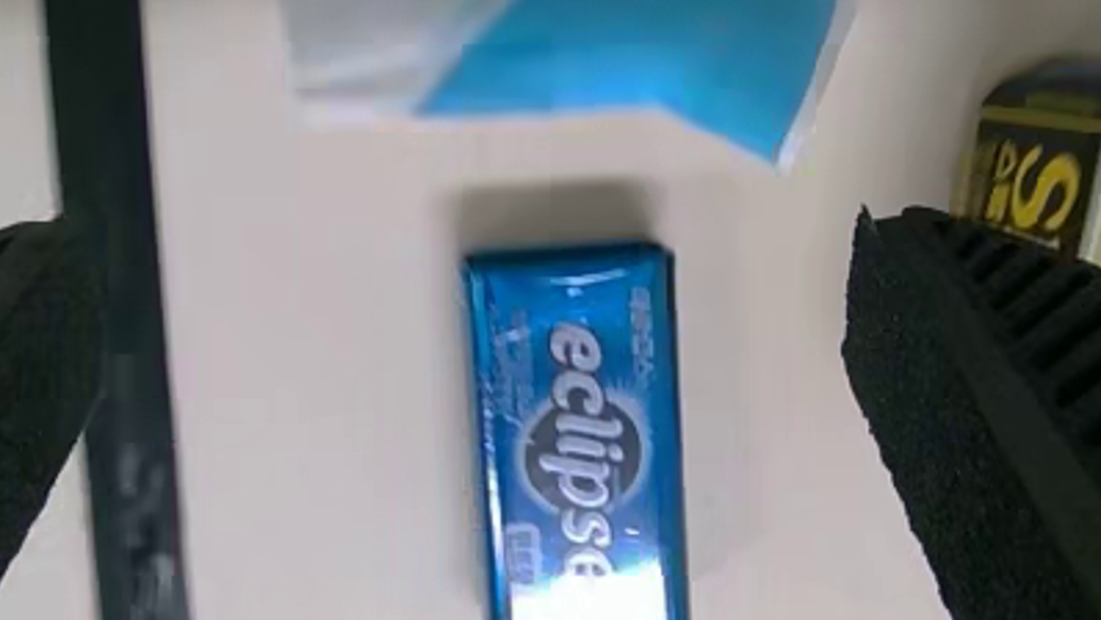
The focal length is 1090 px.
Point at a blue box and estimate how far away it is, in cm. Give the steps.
Position in the image: (571, 327)
Edge pixels: (480, 464), (679, 451)
Span in pixels = sqrt((679 - 480)^2 + (464 - 451)^2) = 199 px
True span: about 3.7 cm
Depth = focal length * true span / span in pixels = 1090 * 3.7 / 199 = 20.3 cm
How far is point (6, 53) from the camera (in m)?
0.199
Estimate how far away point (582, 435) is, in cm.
20.0
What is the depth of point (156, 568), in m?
0.215
